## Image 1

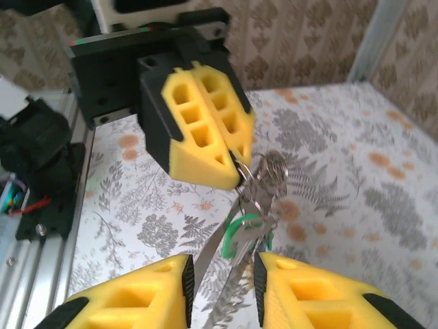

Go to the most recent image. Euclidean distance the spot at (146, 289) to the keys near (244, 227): 80 mm
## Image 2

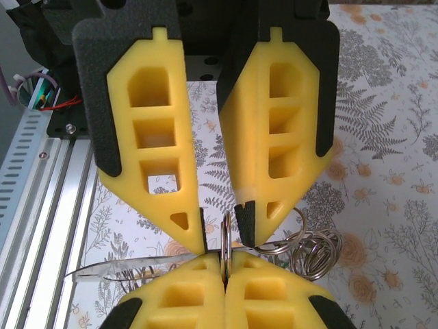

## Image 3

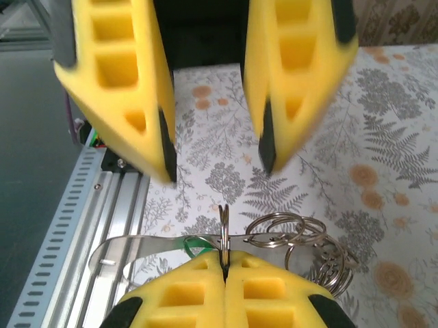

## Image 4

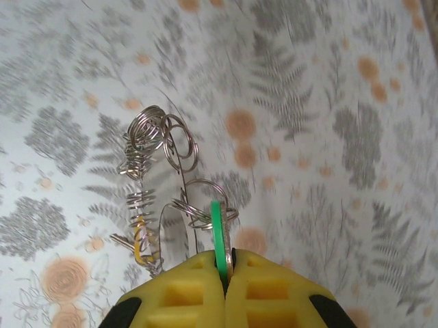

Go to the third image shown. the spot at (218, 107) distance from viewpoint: 505 mm
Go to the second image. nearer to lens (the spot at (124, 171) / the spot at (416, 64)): the spot at (124, 171)
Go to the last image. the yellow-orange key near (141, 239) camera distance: 282 mm
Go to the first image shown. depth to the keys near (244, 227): 144 mm
